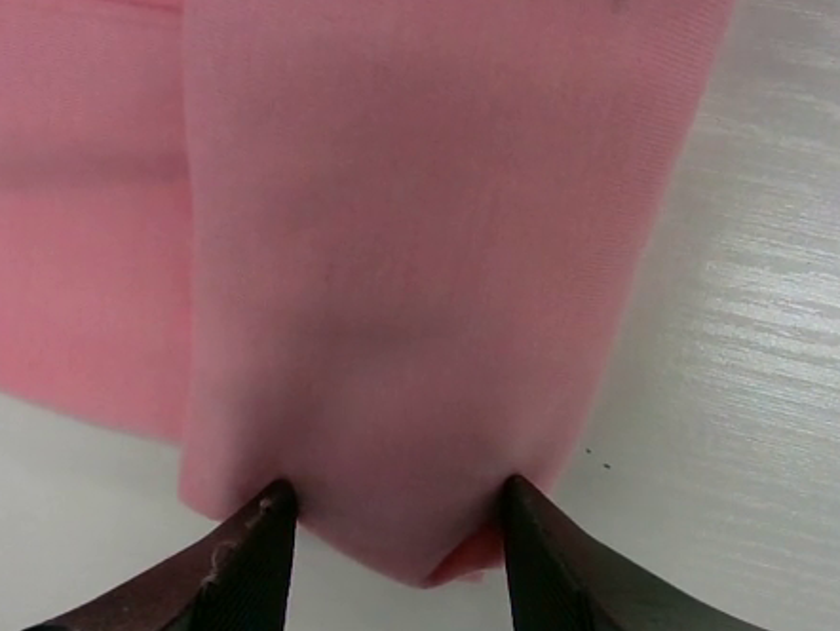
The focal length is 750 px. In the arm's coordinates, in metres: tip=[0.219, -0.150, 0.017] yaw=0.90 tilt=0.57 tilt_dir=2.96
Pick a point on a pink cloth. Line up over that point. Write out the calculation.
Pink cloth: at (430, 133)
Going straight down, the gripper lands at: (391, 495)
Gap right in the picture ~ 0.007 m
Gap up in the picture ~ 0.068 m
Picture right, in the arm's axes = (cos(yaw), sin(yaw)) = (cos(0.90), sin(0.90)) = (0.622, 0.783)
Picture up, in the arm's axes = (-sin(yaw), cos(yaw)) = (-0.783, 0.622)
Move = gap right * picture right + gap up * picture up = 0.007 * (0.622, 0.783) + 0.068 * (-0.783, 0.622) = (-0.049, 0.048) m
New position = tip + move = (0.219, -0.150) + (-0.049, 0.048) = (0.170, -0.102) m
Length of the move = sqrt((-0.049)**2 + 0.048**2) = 0.069 m
Lined up before moving (within 0.02 m)? 0.069 >= 0.02, so no
